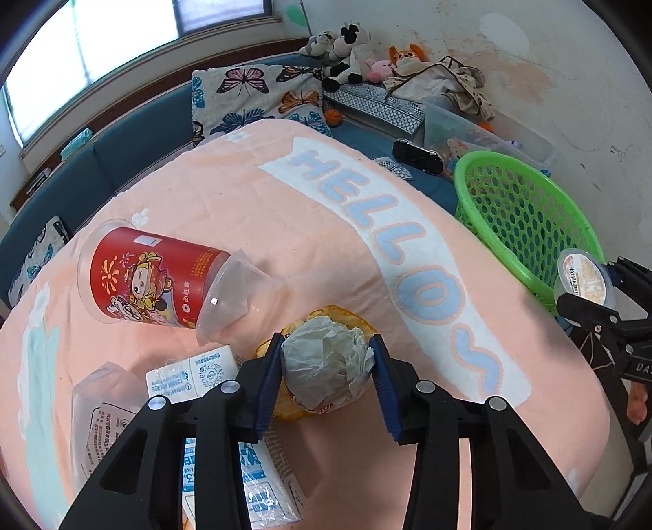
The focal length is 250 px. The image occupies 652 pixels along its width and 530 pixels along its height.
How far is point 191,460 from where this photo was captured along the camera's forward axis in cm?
9.0

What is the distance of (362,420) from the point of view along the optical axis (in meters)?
0.139

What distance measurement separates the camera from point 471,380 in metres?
0.146

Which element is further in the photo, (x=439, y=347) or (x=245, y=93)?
(x=245, y=93)

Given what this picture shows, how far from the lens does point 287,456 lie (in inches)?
5.00

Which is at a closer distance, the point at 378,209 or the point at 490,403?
the point at 490,403

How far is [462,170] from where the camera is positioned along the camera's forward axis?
0.250 meters

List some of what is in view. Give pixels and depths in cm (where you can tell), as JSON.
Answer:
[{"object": "milk carton", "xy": [196, 375], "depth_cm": 11.7}, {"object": "red-labelled clear cup", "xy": [151, 277]}, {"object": "pink HELLO blanket", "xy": [245, 196], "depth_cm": 26.2}, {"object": "crumpled white tissue", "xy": [326, 367], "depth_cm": 9.8}, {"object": "orange peel", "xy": [351, 316], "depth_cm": 14.8}, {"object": "clear packet", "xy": [102, 408]}]

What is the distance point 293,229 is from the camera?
229 millimetres

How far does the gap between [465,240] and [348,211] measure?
0.391 ft

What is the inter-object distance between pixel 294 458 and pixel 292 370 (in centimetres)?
8.0

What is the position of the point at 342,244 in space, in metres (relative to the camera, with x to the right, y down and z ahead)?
(0.015, -0.029, 0.217)

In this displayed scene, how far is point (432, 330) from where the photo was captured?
0.557ft

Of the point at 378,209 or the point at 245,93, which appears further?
the point at 245,93

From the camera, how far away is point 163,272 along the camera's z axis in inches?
5.16

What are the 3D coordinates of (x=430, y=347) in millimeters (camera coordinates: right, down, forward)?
(75, 50, 162)

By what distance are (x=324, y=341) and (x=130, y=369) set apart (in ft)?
0.596

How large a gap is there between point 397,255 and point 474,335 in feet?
0.307
